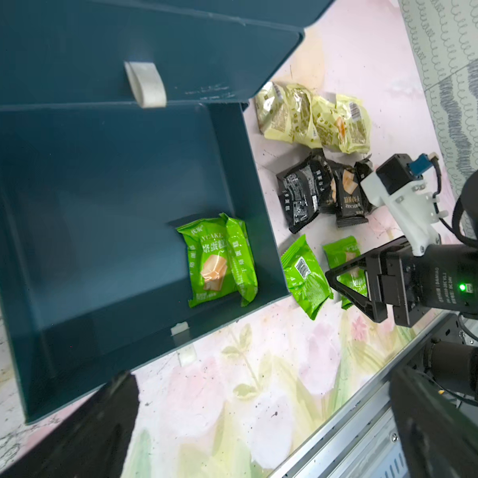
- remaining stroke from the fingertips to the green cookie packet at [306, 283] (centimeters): 18.3
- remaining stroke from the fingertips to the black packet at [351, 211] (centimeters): 27.0
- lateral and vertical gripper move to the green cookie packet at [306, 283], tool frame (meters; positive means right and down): 0.046, 0.095
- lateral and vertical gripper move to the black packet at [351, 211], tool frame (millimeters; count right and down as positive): 115, 50
